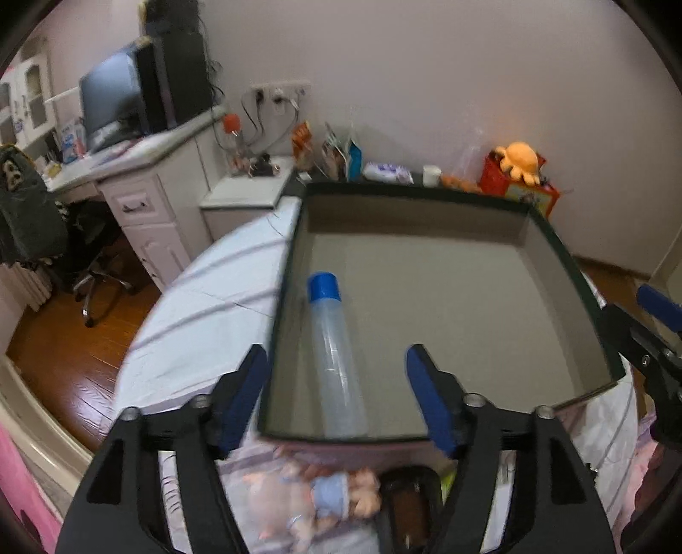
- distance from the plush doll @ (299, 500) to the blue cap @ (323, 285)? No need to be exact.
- 15cm
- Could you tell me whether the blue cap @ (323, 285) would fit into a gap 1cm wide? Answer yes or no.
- no
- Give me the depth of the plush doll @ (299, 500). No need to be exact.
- 10cm
